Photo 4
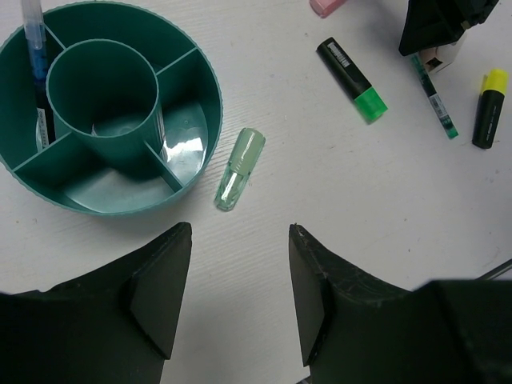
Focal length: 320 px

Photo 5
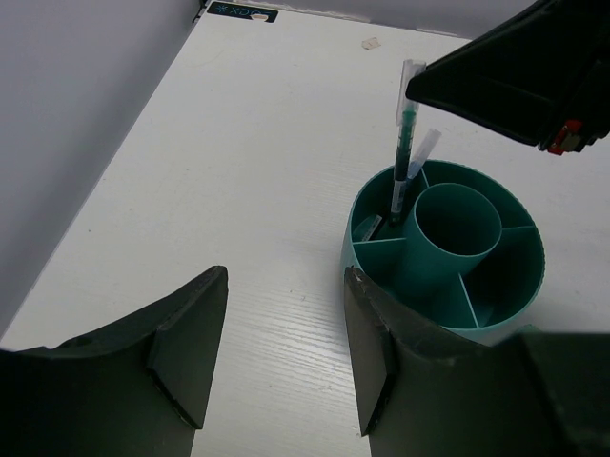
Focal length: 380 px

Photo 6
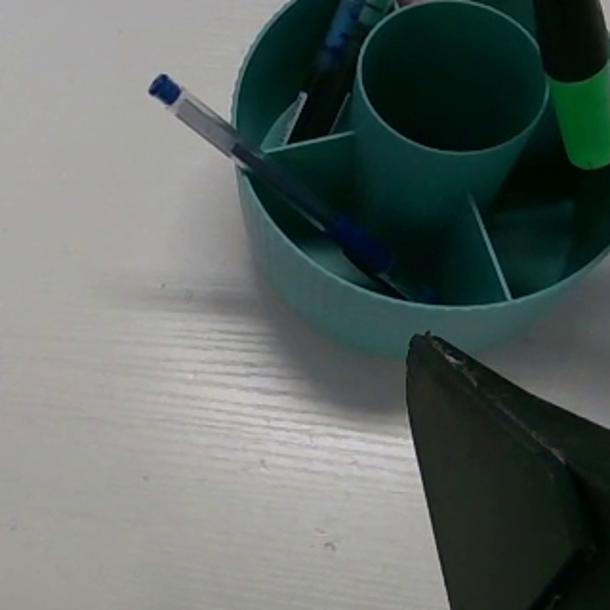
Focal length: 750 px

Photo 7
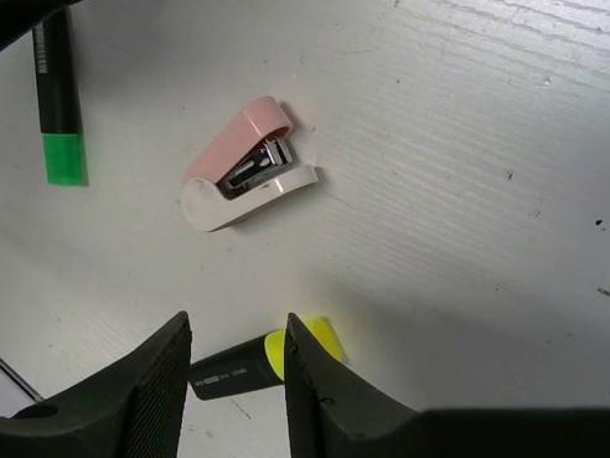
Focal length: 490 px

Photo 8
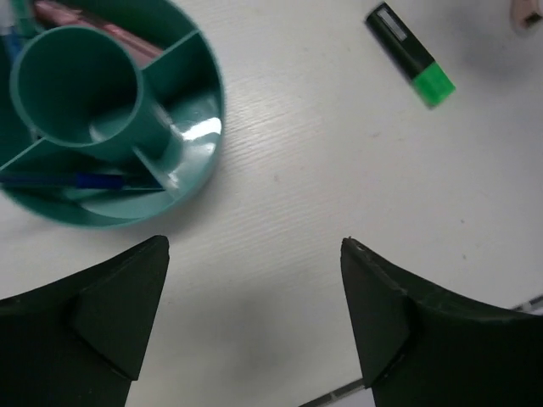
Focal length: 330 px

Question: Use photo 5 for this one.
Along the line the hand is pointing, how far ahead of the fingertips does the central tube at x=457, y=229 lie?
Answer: 4.5 in

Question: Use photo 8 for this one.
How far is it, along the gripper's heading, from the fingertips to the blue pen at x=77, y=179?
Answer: 2.4 in

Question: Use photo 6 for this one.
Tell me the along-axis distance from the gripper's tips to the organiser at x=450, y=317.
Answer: 2.3 in

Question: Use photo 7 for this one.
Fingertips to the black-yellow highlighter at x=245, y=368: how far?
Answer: 4.5 in

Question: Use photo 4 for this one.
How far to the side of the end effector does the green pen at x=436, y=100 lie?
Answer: 9.3 in to the right

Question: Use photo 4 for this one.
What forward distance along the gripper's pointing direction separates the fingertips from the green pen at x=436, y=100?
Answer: 10.1 in

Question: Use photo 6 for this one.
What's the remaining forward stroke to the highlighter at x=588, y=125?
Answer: 3.1 in

